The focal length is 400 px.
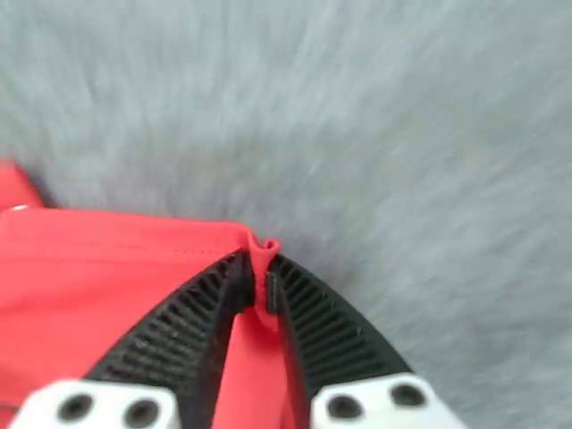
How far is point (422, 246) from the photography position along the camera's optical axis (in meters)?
0.191

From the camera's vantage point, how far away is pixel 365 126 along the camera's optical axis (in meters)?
0.177

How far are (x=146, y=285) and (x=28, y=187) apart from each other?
0.221ft

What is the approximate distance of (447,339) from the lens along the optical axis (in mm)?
205

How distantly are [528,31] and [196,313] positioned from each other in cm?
17.2

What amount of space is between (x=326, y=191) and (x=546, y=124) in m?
0.100

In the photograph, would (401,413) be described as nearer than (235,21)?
Yes

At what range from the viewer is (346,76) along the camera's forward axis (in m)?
0.172

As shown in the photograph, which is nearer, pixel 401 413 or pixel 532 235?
pixel 401 413

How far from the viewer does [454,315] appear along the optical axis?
0.201 m

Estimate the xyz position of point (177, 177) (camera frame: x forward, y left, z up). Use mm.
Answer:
(181, 46, 15)

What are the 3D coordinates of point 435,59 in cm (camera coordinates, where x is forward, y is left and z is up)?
(17.1, -6.5, 6.3)

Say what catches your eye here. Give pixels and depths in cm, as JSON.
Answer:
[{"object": "red shirt", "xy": [108, 295], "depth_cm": 17.3}]

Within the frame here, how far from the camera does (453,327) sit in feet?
0.667

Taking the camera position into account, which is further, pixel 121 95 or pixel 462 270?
pixel 462 270

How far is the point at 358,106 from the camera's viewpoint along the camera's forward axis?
6.88 inches

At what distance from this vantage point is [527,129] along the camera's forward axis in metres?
0.179

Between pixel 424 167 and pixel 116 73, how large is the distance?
13.8 cm
